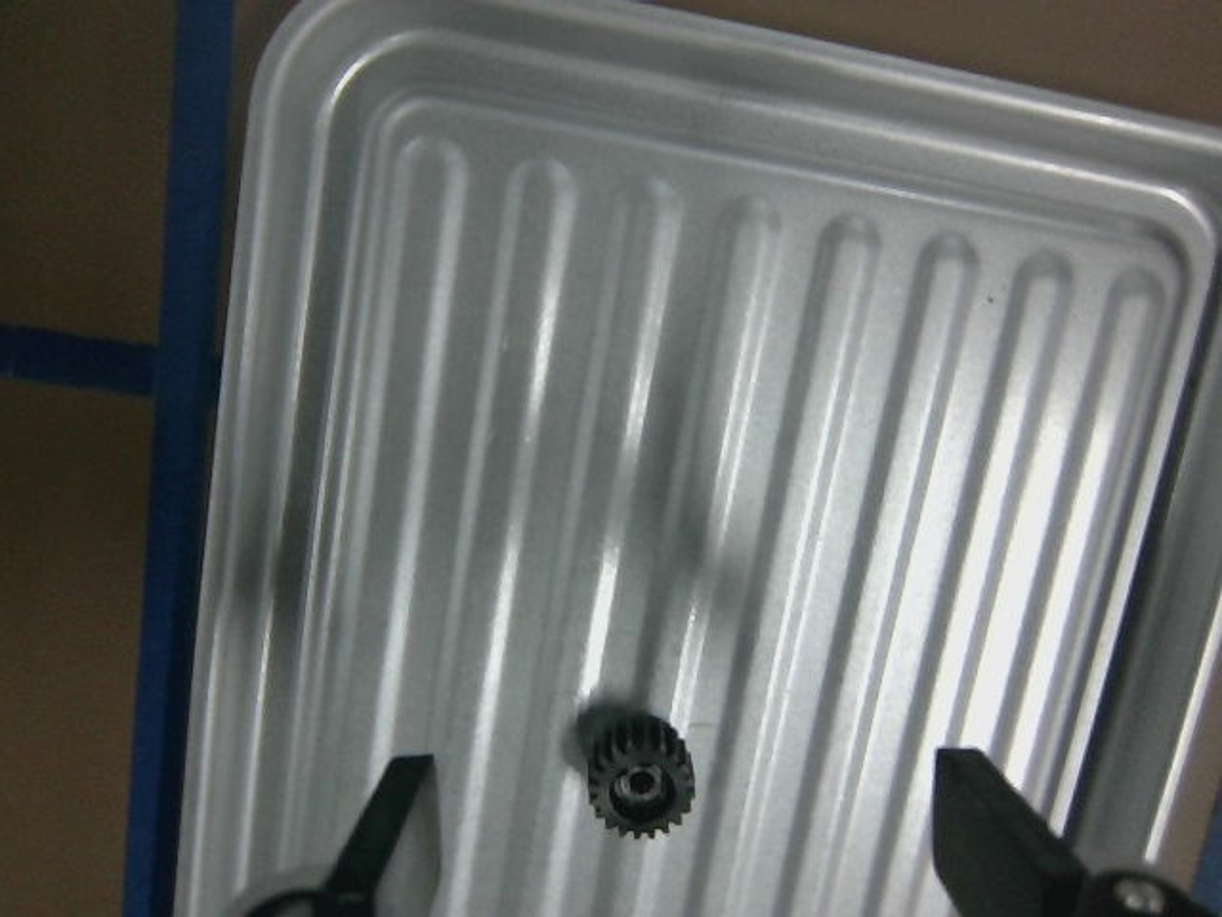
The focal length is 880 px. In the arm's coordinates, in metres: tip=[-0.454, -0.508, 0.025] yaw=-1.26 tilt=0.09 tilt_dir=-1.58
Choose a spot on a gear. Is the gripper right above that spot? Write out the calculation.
Gear: pixel (642, 778)
Spot straight below the gripper: (670, 747)
Offset right in the image ~ -0.006 m
Offset up in the image ~ -0.008 m
Image right, in the arm's axes = (cos(yaw), sin(yaw)) = (cos(-1.26), sin(-1.26)) = (0.306, -0.952)
Image up, in the arm's axes = (-sin(yaw), cos(yaw)) = (0.952, 0.306)
Move = offset right * image right + offset up * image up = -0.006 * (0.306, -0.952) + (-0.008) * (0.952, 0.306) = (-0.009, 0.003) m
New position = tip + move = (-0.454, -0.508) + (-0.009, 0.003) = (-0.463, -0.505) m
Distance to move = sqrt((-0.009)**2 + 0.003**2) = 0.009 m
Lined up (within 0.02 m)? 0.009 < 0.02, so yes
